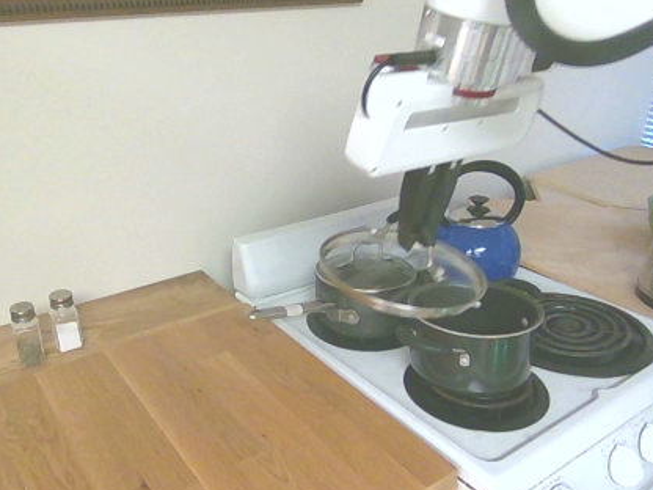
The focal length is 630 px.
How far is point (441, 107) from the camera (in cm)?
52.0
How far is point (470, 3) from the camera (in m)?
0.468
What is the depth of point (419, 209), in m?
0.588
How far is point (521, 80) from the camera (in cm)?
53.6
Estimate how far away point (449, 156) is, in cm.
55.8
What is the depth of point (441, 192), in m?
0.592
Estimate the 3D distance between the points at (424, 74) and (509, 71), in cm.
6.5
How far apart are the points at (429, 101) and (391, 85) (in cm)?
3.8
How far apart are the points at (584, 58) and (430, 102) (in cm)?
14.1
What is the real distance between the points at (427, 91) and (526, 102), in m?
0.134
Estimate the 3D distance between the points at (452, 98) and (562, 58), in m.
0.132
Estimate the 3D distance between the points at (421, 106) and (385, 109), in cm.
3.6
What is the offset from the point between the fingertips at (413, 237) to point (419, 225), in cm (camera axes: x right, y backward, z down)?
-0.1, 2.5, -1.1
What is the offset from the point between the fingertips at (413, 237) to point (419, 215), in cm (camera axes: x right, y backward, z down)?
-0.3, 3.4, -2.0
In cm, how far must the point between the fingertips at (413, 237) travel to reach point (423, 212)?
4.1
